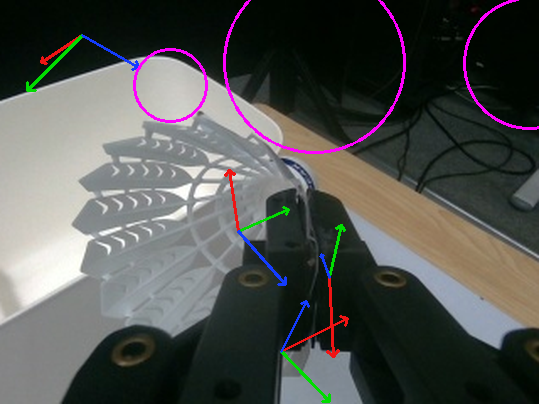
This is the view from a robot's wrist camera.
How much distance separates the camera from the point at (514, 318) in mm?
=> 335 millimeters.
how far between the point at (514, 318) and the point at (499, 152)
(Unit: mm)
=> 1348 millimeters.
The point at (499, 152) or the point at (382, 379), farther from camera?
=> The point at (499, 152).
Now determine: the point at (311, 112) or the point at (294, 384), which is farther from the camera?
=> The point at (311, 112).
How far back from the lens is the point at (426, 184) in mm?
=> 1338 millimeters.
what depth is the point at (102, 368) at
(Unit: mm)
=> 55 millimeters.
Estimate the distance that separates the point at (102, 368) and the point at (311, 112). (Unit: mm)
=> 1633 millimeters.
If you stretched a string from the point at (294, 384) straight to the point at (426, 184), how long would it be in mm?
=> 1216 millimeters.
